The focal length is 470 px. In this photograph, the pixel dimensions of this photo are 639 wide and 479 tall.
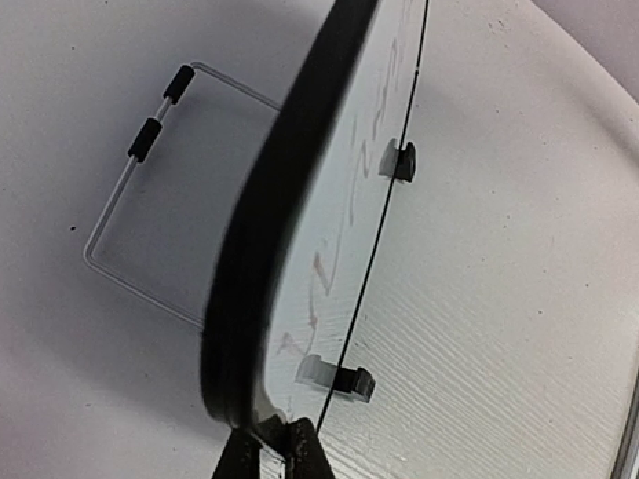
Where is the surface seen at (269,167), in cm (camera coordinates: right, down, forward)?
(-0.5, -0.8, 5.0)

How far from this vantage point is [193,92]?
0.978 feet

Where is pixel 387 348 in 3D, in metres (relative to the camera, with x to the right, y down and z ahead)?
(0.041, 0.066, 0.277)

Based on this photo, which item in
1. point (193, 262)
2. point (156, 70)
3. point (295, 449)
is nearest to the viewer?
point (295, 449)

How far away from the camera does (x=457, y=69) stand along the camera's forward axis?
1.354 ft

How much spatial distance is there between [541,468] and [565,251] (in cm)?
18.2

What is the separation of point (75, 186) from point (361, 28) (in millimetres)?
237

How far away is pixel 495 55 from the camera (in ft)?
1.477

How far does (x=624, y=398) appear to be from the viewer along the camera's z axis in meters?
0.335

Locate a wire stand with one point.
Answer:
(145, 198)

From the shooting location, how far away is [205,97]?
0.300m

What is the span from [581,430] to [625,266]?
0.591 ft

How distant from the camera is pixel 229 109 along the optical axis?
30.3 cm

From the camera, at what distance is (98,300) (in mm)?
228

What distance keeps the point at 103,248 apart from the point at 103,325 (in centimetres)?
4.3

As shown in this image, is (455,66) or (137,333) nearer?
(137,333)

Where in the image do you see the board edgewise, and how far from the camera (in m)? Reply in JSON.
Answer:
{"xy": [289, 150], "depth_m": 0.050}

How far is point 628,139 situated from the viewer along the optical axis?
0.504 meters

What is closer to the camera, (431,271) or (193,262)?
(193,262)
